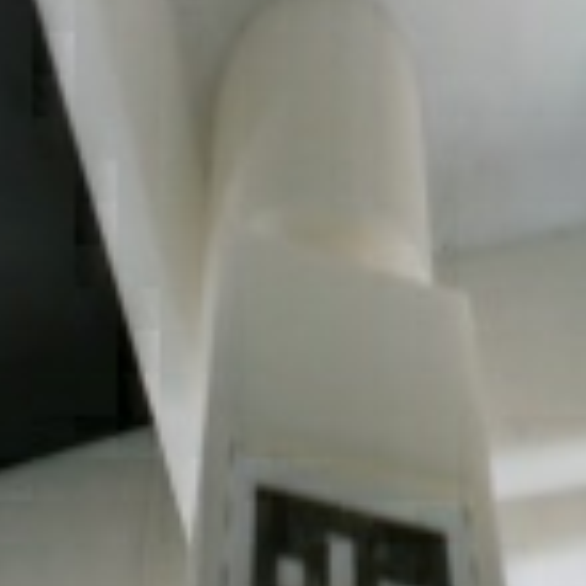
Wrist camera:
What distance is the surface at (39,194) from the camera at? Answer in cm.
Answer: 14.4 centimetres
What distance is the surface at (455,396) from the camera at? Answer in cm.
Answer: 9.4 centimetres
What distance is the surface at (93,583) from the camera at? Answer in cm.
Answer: 15.9 centimetres
